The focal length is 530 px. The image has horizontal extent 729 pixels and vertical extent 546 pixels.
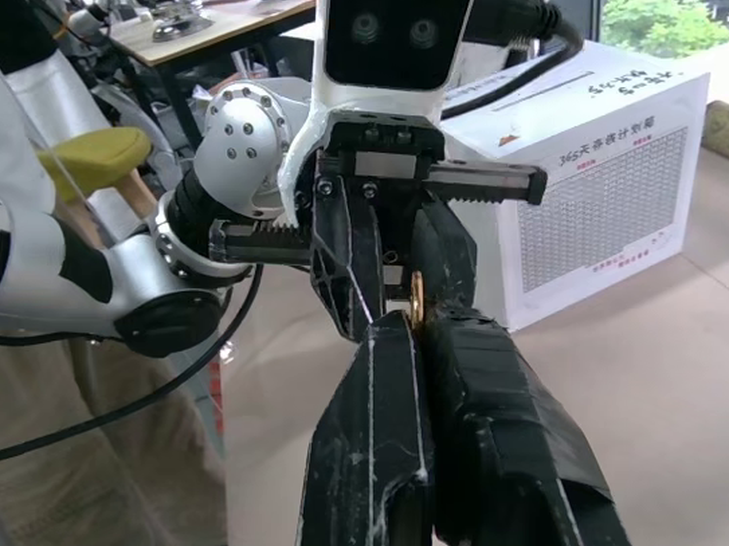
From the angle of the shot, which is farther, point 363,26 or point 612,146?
point 612,146

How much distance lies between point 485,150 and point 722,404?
0.208 m

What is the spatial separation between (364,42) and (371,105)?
22 millimetres

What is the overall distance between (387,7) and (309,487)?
13.7 centimetres

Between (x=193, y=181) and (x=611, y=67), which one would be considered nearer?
(x=193, y=181)

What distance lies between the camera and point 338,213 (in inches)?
5.74

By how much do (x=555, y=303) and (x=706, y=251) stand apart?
0.475 ft

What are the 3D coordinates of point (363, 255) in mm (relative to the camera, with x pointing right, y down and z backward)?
(0, -4, -128)

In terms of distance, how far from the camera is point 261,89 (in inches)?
10.80

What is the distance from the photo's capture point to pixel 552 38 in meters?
0.190

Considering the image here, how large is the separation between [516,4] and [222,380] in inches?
13.68

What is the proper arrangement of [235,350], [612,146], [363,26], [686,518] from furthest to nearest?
[235,350] > [612,146] > [686,518] > [363,26]

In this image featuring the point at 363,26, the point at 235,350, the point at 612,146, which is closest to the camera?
the point at 363,26

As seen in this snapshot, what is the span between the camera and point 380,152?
16.1cm

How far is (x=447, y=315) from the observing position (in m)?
0.084

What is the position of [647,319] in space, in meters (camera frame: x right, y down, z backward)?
(0.201, 0.034, -0.377)

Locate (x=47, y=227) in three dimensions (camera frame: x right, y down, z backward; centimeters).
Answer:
(-16.8, -2.4, -28.0)

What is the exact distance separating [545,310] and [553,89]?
15.6cm

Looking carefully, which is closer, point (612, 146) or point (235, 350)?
point (612, 146)

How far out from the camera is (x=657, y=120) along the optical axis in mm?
339

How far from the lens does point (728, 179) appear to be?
47.5 centimetres

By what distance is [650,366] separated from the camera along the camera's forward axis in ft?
1.140

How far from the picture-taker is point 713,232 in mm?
430
